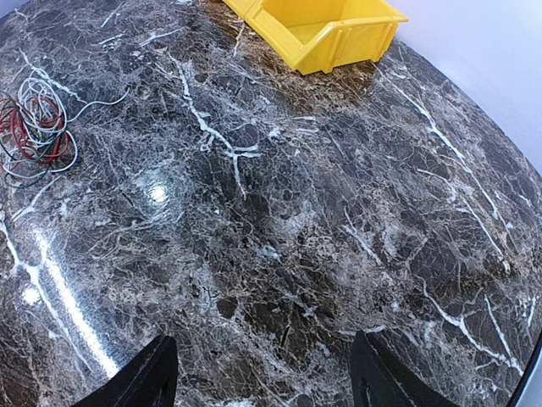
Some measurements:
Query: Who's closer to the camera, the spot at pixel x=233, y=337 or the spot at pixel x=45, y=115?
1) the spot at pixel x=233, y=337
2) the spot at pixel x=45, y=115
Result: 1) the spot at pixel x=233, y=337
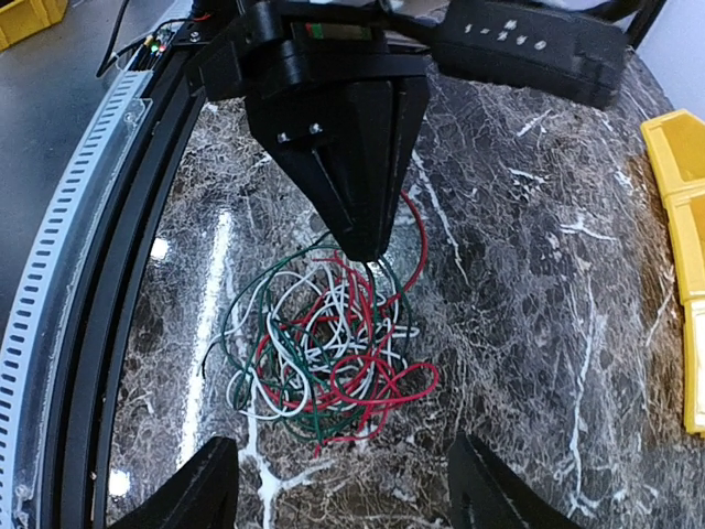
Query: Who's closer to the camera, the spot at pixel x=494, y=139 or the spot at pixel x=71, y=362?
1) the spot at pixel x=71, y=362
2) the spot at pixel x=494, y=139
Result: 1) the spot at pixel x=71, y=362
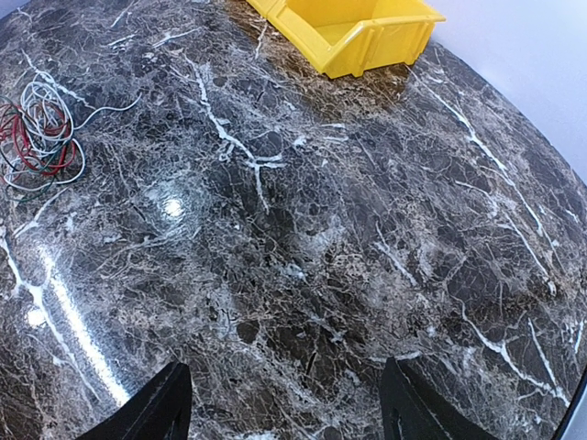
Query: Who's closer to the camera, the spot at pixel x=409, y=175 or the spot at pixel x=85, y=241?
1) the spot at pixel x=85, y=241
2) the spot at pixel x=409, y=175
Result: 1) the spot at pixel x=85, y=241
